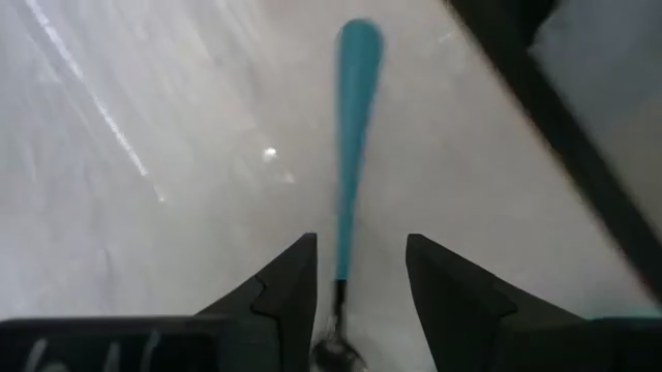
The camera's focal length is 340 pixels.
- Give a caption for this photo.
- A utensil lies on a pale, shiny surface near the black jaws of a gripper.
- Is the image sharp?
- No, it's rather blurry
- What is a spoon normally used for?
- Eating or stirring food
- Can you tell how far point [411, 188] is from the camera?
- 13.5 cm
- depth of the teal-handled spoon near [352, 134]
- 13.2 cm
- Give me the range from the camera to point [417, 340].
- 13.0 cm
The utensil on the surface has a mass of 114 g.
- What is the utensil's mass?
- 114 g
